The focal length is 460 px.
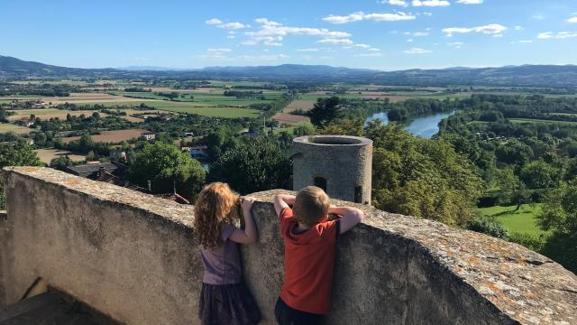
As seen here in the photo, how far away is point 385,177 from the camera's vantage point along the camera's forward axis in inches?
888

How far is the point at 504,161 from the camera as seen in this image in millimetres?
69938

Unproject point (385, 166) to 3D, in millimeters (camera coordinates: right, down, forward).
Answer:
(4699, 197, 22516)

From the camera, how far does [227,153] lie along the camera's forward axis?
33.3m

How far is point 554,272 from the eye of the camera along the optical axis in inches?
108

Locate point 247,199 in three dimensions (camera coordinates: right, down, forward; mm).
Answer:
(-317, 289, 3586)

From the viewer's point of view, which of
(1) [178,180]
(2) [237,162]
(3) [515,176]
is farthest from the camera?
(3) [515,176]

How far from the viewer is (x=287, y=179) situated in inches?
1186

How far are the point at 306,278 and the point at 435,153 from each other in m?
27.8

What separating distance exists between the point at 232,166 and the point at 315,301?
89.9ft

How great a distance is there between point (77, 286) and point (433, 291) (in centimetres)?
405

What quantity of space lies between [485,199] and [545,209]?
1857 cm

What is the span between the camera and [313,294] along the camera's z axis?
3.17 metres

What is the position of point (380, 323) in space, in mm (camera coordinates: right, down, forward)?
(607, 1057, 3051)

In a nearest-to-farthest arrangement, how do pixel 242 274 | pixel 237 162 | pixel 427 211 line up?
pixel 242 274 < pixel 427 211 < pixel 237 162

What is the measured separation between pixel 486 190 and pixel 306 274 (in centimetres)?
4777

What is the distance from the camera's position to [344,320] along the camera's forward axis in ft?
10.7

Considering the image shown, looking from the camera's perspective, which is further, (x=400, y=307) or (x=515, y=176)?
(x=515, y=176)

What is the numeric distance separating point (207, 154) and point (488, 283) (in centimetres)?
7188

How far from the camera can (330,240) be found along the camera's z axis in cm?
307

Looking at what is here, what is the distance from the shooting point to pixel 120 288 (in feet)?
15.5

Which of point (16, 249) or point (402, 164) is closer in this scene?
point (16, 249)
